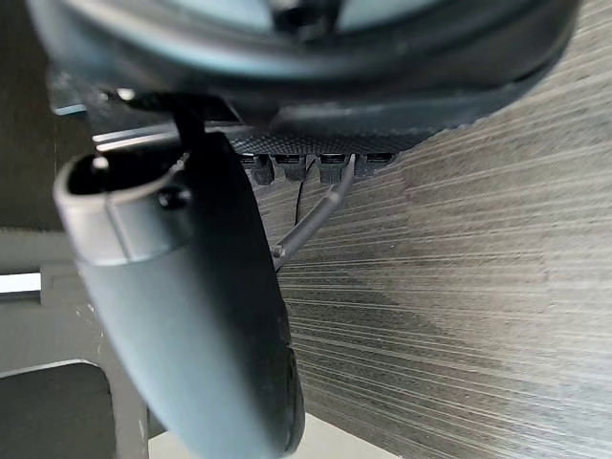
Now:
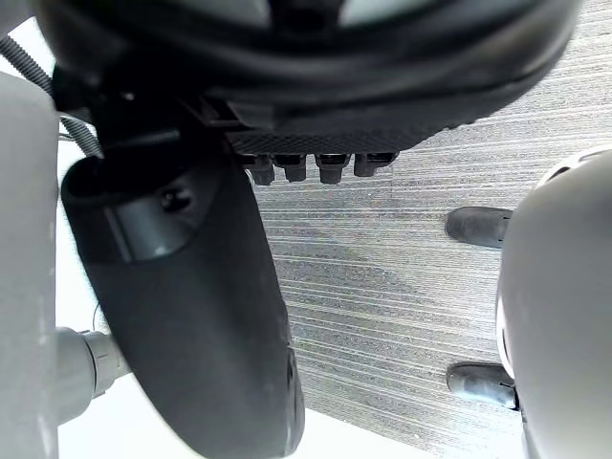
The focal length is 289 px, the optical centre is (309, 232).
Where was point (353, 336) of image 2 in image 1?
[397, 375]
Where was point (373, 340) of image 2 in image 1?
[415, 380]
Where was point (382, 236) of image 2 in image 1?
[408, 282]
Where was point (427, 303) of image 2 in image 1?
[459, 344]
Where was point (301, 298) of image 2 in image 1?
[350, 339]
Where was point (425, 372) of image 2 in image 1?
[466, 412]
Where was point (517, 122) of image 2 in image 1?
[513, 170]
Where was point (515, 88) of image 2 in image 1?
on the gripper
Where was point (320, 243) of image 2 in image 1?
[358, 290]
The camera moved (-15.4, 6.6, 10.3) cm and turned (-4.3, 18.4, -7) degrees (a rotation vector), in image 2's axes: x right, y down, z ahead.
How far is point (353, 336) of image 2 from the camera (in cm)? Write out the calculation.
In image 1: (397, 375)
Lens distortion: small
Corrected for the turn = (397, 375) rotated by (4.3, -18.4, 7) degrees = (285, 348)
Parallax in x = 285 - 353 = -68 px
Pixels from centre = 285 - 309 = -24 px
Depth = (focal length × move right - pixels from centre × move ahead) / parallax = (289 × (-15.4) - (-24) × 10.3) / (-68) = (-4450.6 - (-247.2)) / (-68) = -4203.4 / (-68) = 61.8 cm
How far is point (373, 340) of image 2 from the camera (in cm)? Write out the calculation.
In image 1: (415, 380)
Lens distortion: small
Corrected for the turn = (415, 380) rotated by (4.3, -18.4, 7) degrees = (301, 352)
Parallax in x = 301 - 373 = -72 px
Pixels from centre = 301 - 309 = -8 px
Depth = (focal length × move right - pixels from centre × move ahead) / parallax = (289 × (-15.4) - (-8) × 10.3) / (-72) = (-4450.6 - (-82.4)) / (-72) = -4368.2 / (-72) = 60.7 cm
